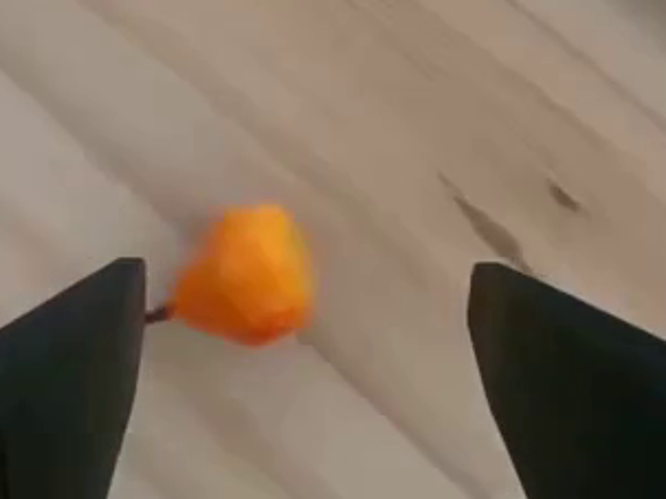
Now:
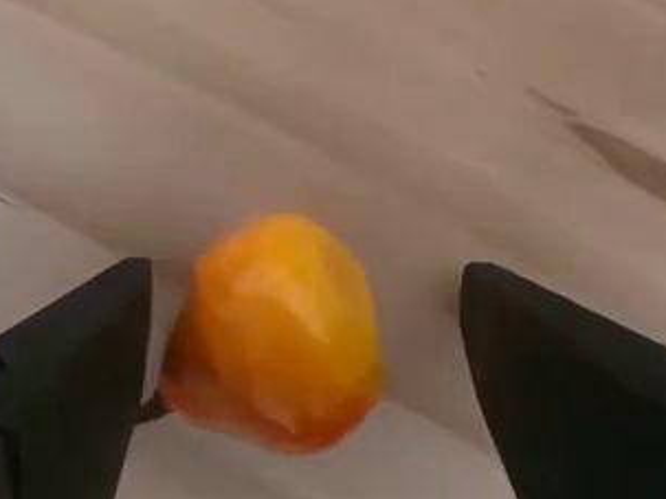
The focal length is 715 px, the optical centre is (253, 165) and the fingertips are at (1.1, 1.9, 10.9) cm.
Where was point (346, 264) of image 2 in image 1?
[301, 242]
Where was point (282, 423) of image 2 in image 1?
[243, 322]
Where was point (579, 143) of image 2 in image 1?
[459, 212]
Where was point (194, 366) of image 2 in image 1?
[197, 282]
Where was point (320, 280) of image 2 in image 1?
[284, 246]
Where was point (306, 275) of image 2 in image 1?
[276, 242]
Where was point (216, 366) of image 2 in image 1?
[208, 285]
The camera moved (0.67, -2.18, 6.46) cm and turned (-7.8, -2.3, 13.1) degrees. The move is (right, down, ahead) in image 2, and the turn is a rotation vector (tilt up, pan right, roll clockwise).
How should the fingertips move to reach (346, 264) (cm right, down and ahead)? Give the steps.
In image 1: (301, 242)
Lens distortion: small
With the camera's turn undone = (301, 242) rotated by (7.8, 2.3, -13.1) degrees = (335, 129)
Parallax in y = 129 - 264 = -135 px
Pixels from centre = 129 - 165 = -36 px
Depth = (focal length * move down - pixels from centre * move ahead) / parallax = (715 * (-2.18) - (-36) * 6.46) / (-135) = (-1558.7 - (-232.56)) / (-135) = -1326.14 / (-135) = 9.8 cm
Right of the camera = (x - centre x) * depth / focal length = (346 - 253) * 9.8 / 715 = 1.3 cm
Down from the camera = (y - centre y) * depth / focal length = (264 - 165) * 9.8 / 715 = 1.4 cm
From the fingertips = (right, down, depth) - fingertips = (1.3, 1.4, 9.8) - (1.1, 1.9, 10.9) = (0.2, -0.5, -1.1) cm
If I closed now, would that point be between the fingertips? yes
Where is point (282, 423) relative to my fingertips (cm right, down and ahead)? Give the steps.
In image 1: (243, 322)
Lens distortion: small
With the camera's turn undone = (243, 322) rotated by (7.8, 2.3, -13.1) degrees = (296, 218)
Parallax in y = 218 - 423 = -205 px
Pixels from centre = 218 - 165 = 53 px
Depth = (focal length * move down - pixels from centre * move ahead) / parallax = (715 * (-2.18) - 53 * 6.46) / (-205) = (-1558.7 - 342.38) / (-205) = -1901.08 / (-205) = 9.3 cm
Right of the camera = (x - centre x) * depth / focal length = (282 - 253) * 9.3 / 715 = 0.4 cm
Down from the camera = (y - centre y) * depth / focal length = (423 - 165) * 9.3 / 715 = 3.4 cm
From the fingertips = (right, down, depth) - fingertips = (0.4, 3.4, 9.3) - (1.1, 1.9, 10.9) = (-0.7, 1.5, -1.6) cm
If I closed now, would that point be between the fingertips? yes
